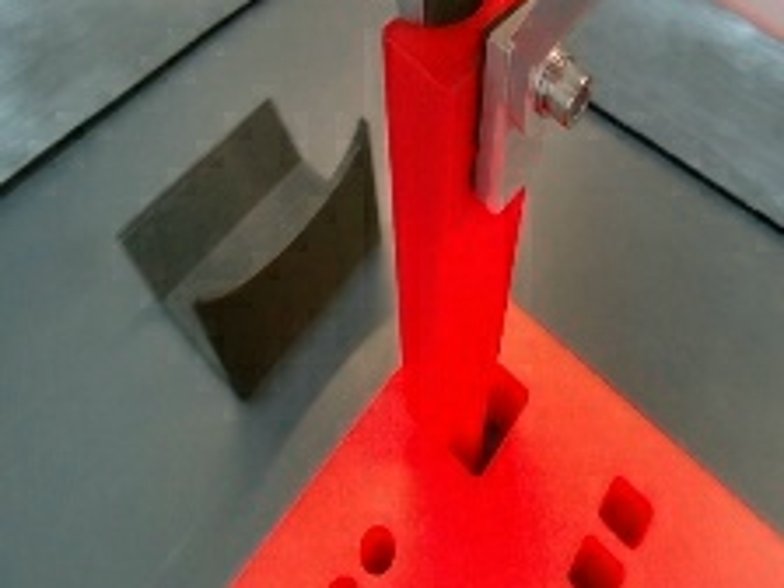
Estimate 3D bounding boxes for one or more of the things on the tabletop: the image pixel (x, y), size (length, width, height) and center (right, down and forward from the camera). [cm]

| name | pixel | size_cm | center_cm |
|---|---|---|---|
| dark gray curved block | [253, 243] | [11.7, 10.3, 6.7] | [-8.4, -3.9, 33.6] |

